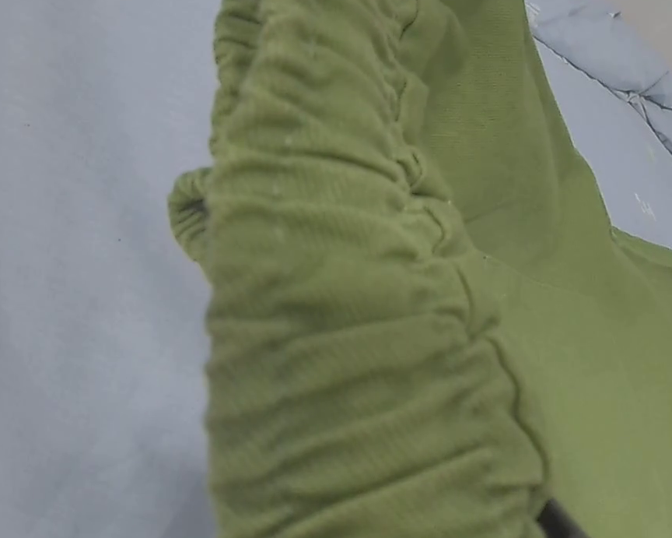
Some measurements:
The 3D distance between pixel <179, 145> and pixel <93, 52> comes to 6 centimetres.
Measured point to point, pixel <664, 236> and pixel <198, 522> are 53 centimetres apart.
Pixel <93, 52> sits 14 centimetres from the camera.
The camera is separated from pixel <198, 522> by 11 centimetres.
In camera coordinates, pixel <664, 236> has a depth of 39 centimetres.
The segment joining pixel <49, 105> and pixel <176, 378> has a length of 11 centimetres.
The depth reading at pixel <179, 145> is 15 centimetres.
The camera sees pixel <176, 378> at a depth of 12 centimetres.
